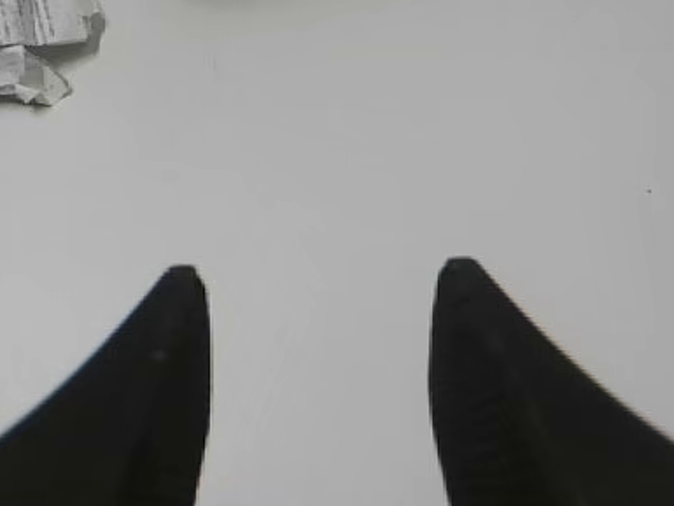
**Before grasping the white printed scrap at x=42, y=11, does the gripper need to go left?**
Yes

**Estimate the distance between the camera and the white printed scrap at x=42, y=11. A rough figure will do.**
About 45 centimeters

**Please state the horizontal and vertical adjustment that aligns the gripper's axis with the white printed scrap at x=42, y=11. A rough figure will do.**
Left: 14 centimeters, down: 5 centimeters

